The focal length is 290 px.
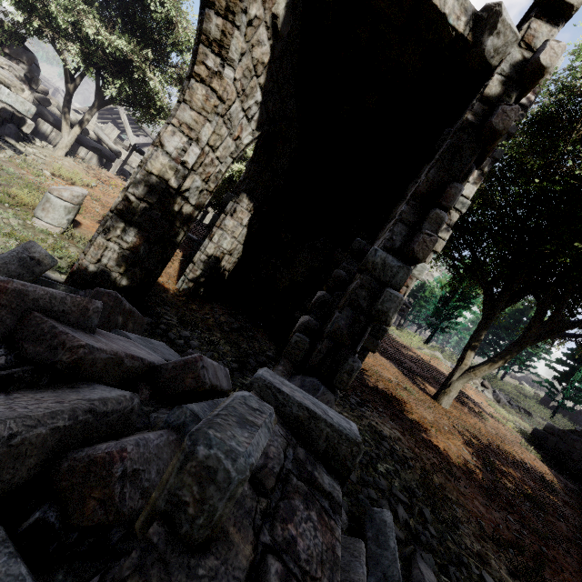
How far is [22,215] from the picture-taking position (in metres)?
5.16

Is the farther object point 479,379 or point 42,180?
point 479,379

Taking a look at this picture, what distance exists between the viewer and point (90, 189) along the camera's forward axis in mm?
9227

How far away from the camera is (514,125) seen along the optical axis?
8.00m

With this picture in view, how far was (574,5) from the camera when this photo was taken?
3348 millimetres

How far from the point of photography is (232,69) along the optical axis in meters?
3.65

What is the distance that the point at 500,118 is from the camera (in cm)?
325

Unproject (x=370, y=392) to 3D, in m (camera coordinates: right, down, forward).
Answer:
(1.98, 2.52, 7.24)

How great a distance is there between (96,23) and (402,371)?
48.1 ft

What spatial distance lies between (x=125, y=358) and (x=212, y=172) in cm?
362

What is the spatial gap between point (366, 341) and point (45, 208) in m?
7.72

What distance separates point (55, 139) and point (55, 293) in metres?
20.9

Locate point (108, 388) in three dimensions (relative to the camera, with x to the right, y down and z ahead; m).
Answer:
(-0.96, 0.52, 1.53)

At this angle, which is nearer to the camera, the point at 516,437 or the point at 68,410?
the point at 68,410

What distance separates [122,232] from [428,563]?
5.20 meters

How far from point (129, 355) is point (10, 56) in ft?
39.9

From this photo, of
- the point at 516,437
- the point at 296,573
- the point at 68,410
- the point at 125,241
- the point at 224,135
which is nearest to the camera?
the point at 296,573

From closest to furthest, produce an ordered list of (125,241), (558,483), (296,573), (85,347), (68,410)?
1. (296,573)
2. (68,410)
3. (85,347)
4. (125,241)
5. (558,483)

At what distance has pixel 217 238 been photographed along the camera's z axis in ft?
21.6

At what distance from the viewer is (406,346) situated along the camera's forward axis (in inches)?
714

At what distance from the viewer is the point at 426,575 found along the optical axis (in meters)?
2.82

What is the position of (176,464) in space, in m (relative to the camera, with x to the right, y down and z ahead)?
(-0.34, 0.51, 0.86)
